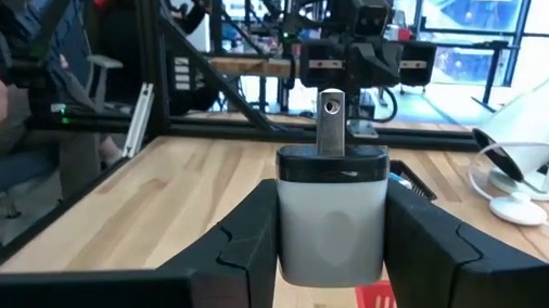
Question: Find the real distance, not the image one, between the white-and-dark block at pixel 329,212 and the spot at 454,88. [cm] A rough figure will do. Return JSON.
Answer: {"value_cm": 456}

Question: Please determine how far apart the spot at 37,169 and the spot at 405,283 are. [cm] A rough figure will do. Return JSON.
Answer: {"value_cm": 165}

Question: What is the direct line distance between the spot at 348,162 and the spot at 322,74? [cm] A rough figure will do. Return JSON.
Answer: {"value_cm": 39}

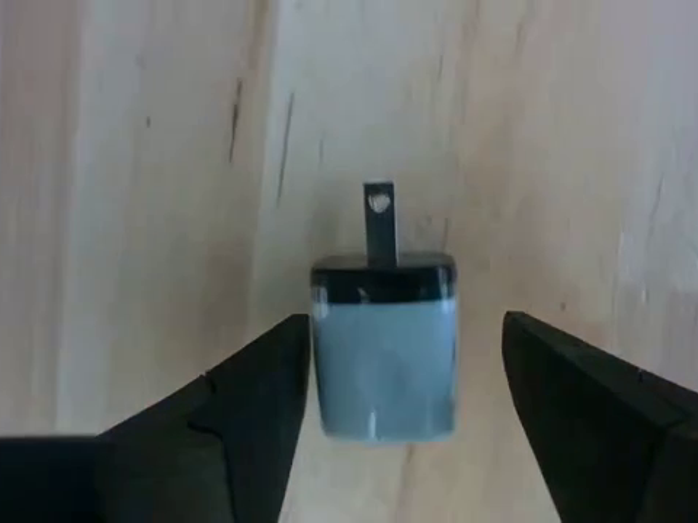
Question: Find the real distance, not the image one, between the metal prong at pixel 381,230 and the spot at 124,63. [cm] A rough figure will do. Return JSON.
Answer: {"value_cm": 7}

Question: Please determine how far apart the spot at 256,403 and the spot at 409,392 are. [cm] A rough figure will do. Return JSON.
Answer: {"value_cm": 3}

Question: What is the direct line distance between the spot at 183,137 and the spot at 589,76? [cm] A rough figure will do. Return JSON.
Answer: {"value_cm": 10}

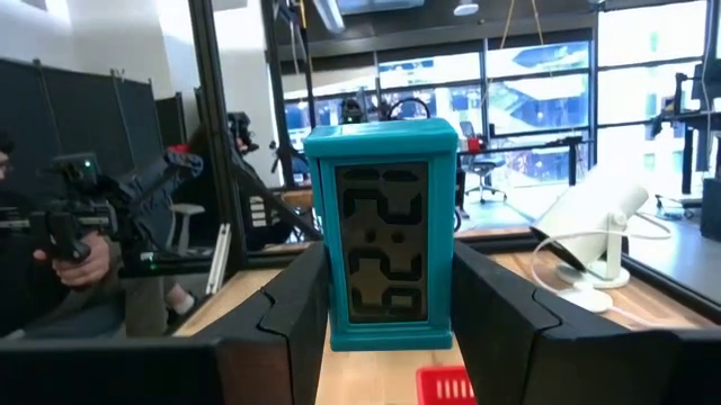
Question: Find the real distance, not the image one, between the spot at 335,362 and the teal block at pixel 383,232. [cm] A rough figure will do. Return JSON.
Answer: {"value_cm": 40}

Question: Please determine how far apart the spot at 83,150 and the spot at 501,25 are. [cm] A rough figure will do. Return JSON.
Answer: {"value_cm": 414}

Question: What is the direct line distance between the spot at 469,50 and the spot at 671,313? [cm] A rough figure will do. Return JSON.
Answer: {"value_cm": 412}

